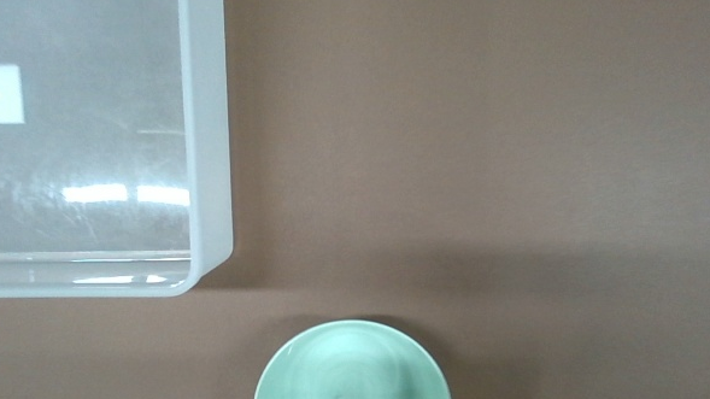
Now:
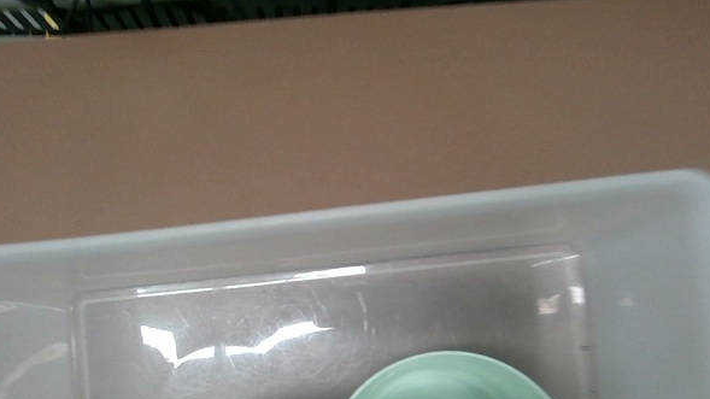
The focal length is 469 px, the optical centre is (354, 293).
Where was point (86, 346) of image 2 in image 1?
out of view
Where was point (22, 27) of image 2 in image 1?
out of view
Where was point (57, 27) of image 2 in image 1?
out of view
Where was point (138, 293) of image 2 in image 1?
out of view
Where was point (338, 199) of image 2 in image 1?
out of view
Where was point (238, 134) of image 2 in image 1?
out of view
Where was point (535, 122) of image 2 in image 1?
out of view
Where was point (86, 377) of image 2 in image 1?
out of view
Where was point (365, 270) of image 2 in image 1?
out of view
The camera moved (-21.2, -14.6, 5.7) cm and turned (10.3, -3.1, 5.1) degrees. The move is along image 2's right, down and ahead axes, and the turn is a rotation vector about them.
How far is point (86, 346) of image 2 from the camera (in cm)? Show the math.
Match in image 1: out of view, so can't triangulate
Depth by eye ~ 27.5 cm
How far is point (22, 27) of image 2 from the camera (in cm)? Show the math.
Match in image 1: out of view, so can't triangulate
Depth by eye ~ 32.4 cm
